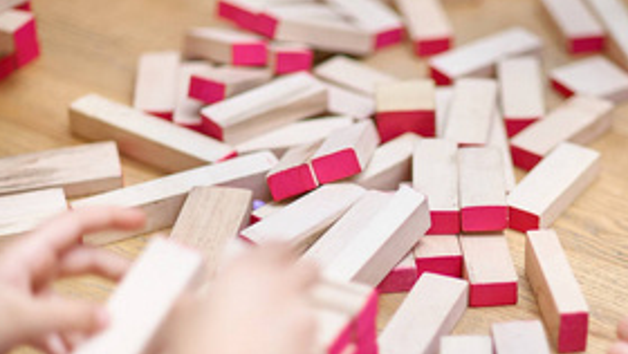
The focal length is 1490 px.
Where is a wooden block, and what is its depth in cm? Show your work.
Pixel: (178, 191)
Edge pixels: (72, 207), (274, 162)
Size in pixels = √((274 - 72)² + (207 - 162)²) = 207 px
True size ≈ 7.5 cm
Depth = focal length · true size / size in pixels = 1490 · 7.5 / 207 = 54.0 cm
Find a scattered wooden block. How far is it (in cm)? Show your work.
Pixel: (144, 135)
Edge pixels: (70, 110), (225, 157)
Size in pixels = √((225 - 70)² + (157 - 110)²) = 162 px
True size ≈ 6.2 cm
Depth = focal length · true size / size in pixels = 1490 · 6.2 / 162 = 57.0 cm
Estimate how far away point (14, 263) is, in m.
0.446
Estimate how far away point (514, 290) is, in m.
0.514
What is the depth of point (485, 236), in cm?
53.9
